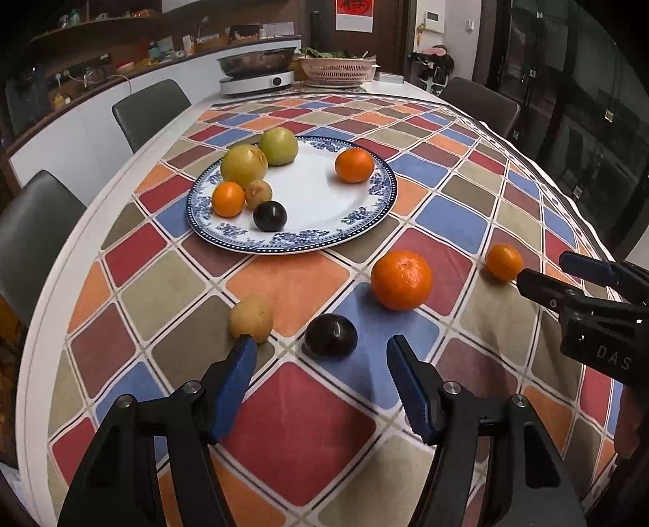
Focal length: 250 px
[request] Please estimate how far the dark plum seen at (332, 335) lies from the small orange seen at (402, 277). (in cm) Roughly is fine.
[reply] 5
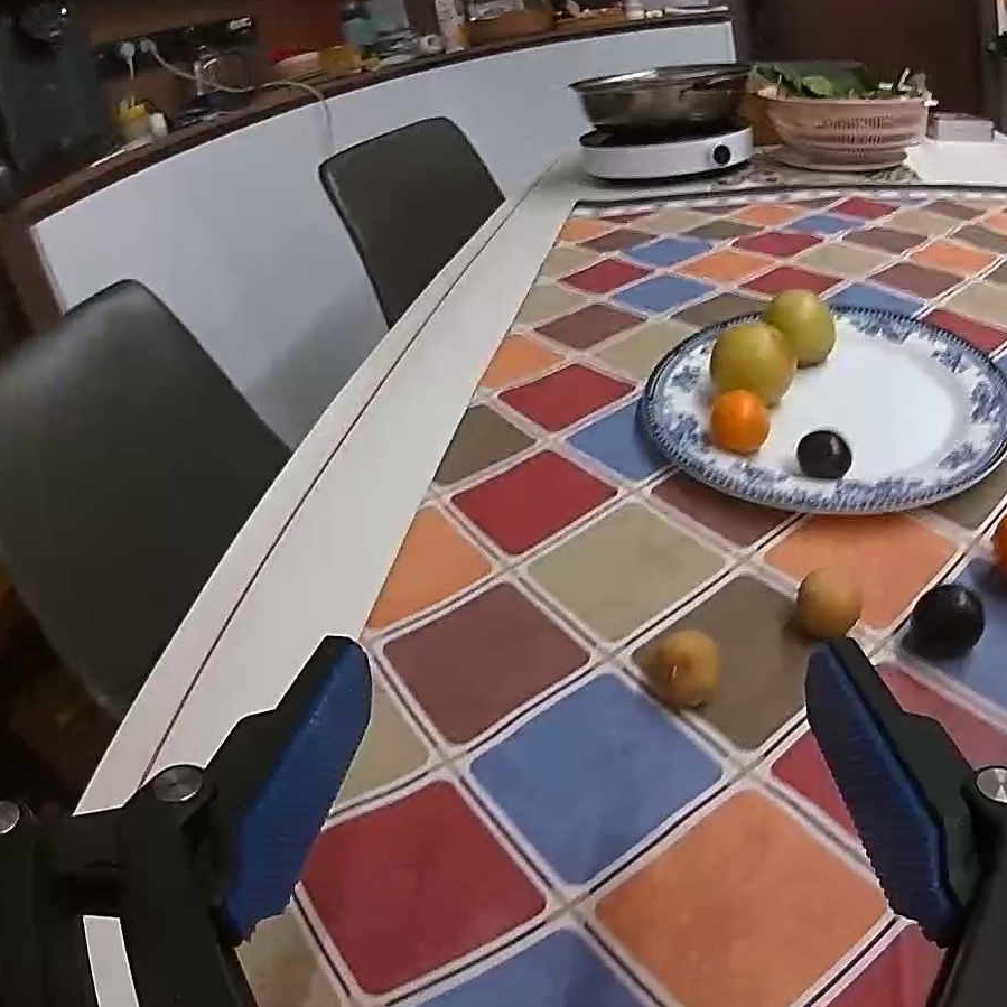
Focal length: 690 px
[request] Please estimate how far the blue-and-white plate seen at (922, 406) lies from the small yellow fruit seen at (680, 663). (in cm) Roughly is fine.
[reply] 23
